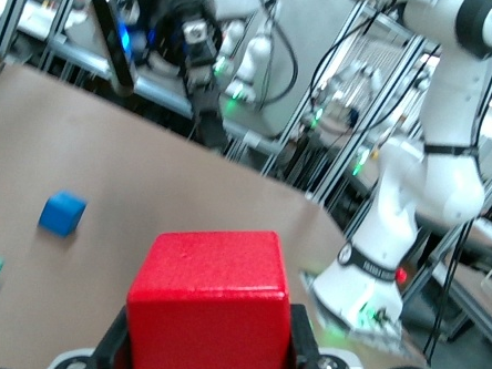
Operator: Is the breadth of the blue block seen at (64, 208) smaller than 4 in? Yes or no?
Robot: yes
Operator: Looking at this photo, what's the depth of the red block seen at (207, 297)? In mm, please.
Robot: 130 mm
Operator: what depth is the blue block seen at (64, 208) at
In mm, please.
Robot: 694 mm
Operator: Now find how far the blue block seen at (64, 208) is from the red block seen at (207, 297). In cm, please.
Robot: 62.7 cm
